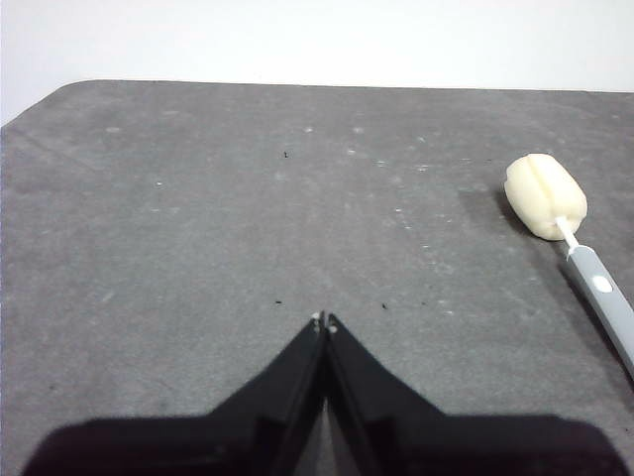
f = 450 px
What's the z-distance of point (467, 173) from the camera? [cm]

roughly 48.5 centimeters

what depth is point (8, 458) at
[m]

roughly 0.214 meters

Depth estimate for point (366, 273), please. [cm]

roughly 33.8 centimeters

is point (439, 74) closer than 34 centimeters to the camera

no

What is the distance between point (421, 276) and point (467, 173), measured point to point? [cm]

roughly 19.4 centimeters

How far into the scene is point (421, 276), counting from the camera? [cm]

roughly 33.8 centimeters

